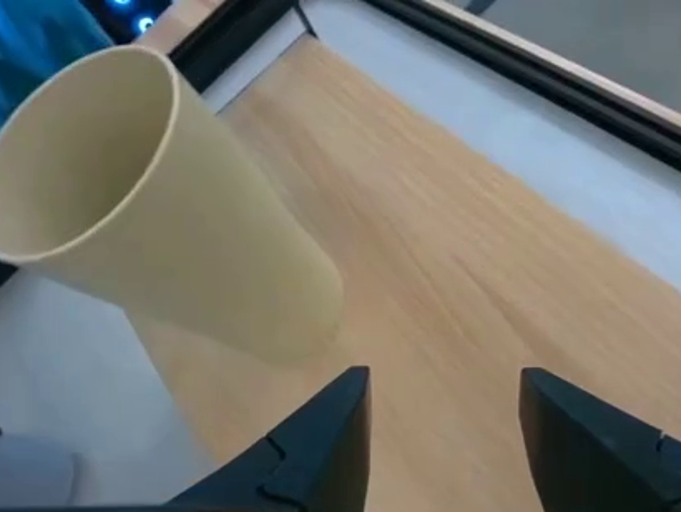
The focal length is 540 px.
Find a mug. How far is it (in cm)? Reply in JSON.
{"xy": [128, 205], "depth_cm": 13.9}
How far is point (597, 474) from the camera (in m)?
0.076
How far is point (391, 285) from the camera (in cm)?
25.4
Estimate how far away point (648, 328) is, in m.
0.211
